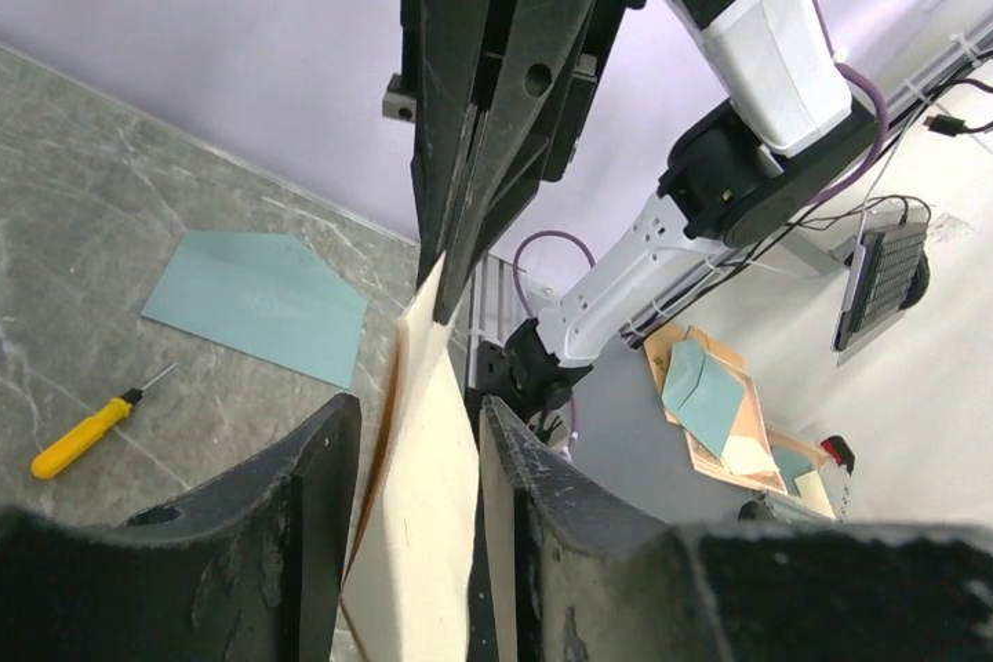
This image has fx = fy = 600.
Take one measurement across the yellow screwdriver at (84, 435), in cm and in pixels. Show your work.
True span ~ 14.8 cm
Edge pixels: (34, 475), (175, 365)
Span in pixels = sqrt((175 - 34)**2 + (475 - 365)**2) = 179 px
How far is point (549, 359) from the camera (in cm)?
62.4
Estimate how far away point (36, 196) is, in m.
0.600
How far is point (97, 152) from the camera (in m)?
0.672
